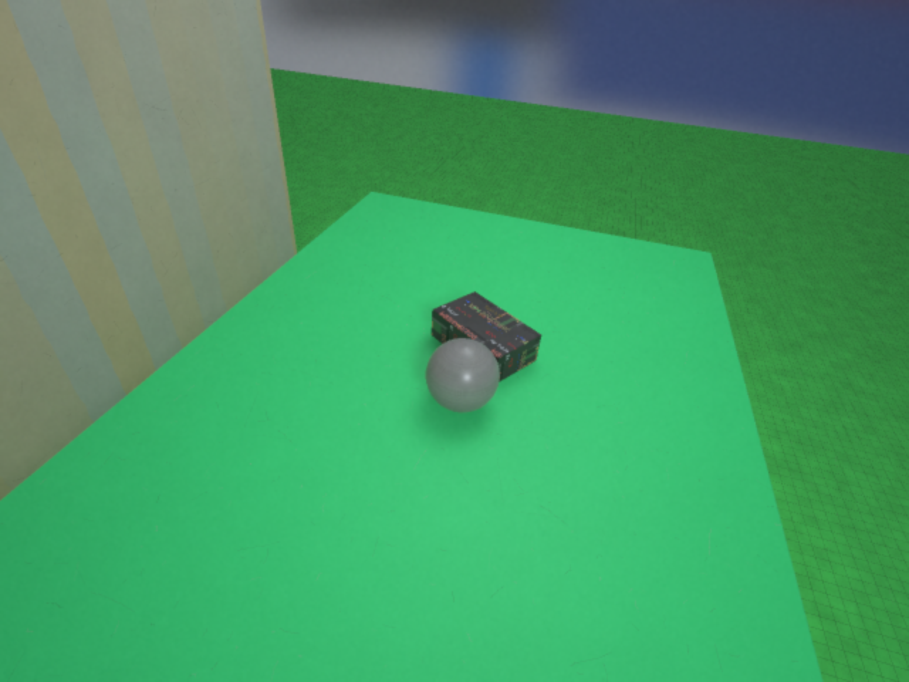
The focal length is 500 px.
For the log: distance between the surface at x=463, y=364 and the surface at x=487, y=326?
Roughly 4.4 in.
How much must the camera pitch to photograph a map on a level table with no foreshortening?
Roughly 52 deg.
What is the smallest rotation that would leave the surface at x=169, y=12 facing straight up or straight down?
Roughly 90 deg.
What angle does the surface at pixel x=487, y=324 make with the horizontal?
Roughly 0 deg.
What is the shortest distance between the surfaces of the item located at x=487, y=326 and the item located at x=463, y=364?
Roughly 0.4 in.
